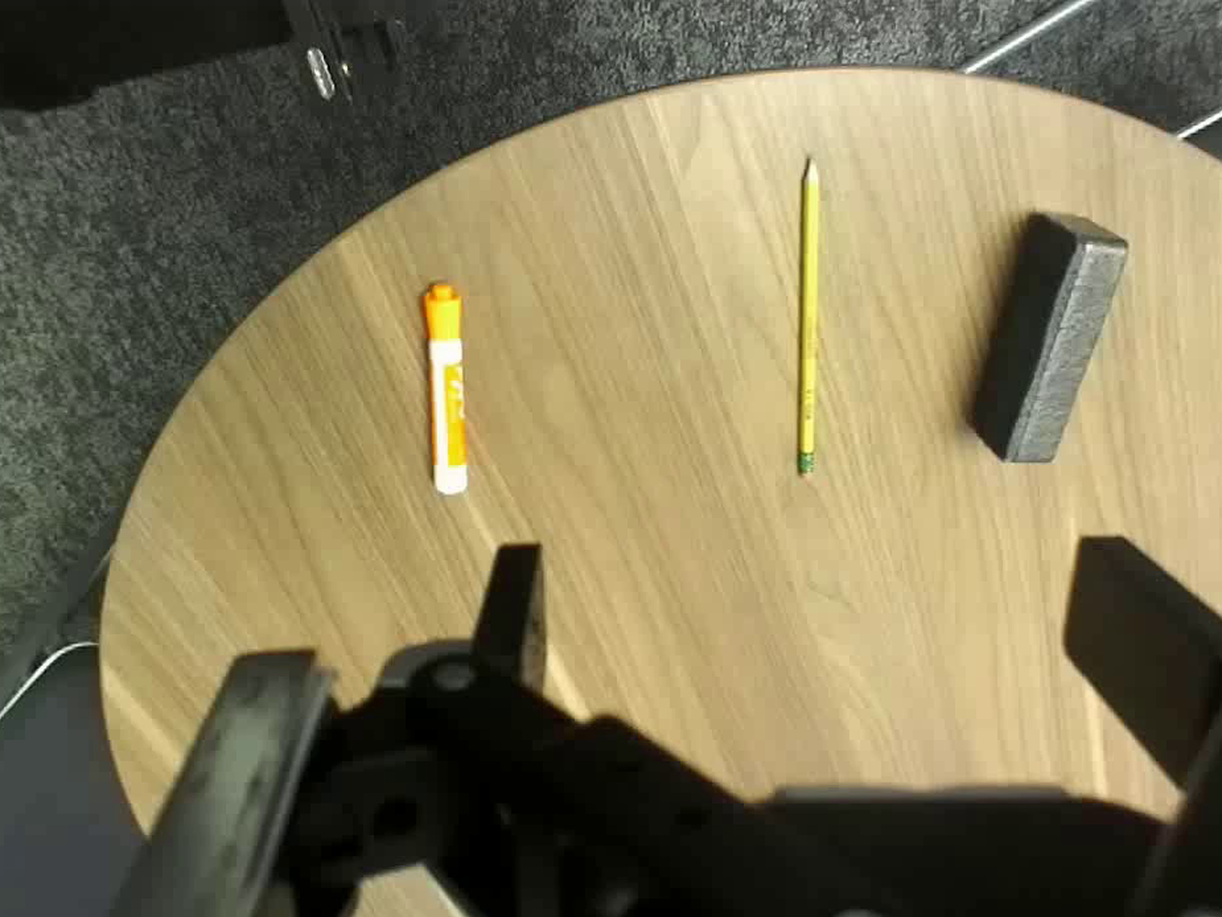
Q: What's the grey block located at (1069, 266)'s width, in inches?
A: 2.1 inches
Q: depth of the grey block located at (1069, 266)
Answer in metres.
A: 0.488 metres
